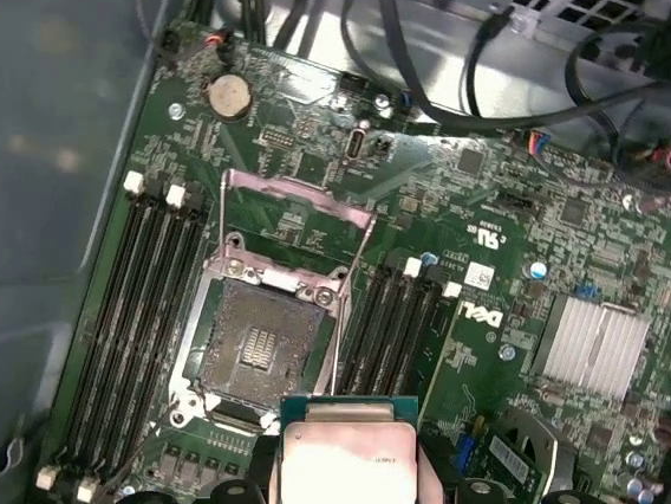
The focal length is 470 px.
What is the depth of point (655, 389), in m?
0.24
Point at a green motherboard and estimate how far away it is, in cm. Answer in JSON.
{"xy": [501, 291], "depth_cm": 24.0}
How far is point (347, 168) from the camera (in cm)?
23.6
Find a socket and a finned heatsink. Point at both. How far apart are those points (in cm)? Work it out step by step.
Socket: pixel (260, 337), depth: about 23.3 cm
Finned heatsink: pixel (588, 344), depth: about 22.9 cm
Difference across the image: about 16.2 cm
Depth difference = 23.3 - 22.9 = 0.4 cm
Total distance = sqrt(difference across the image^2 + depth difference^2) = sqrt(16.2^2 + 0.4^2) = 16.2 cm
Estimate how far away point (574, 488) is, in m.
0.24
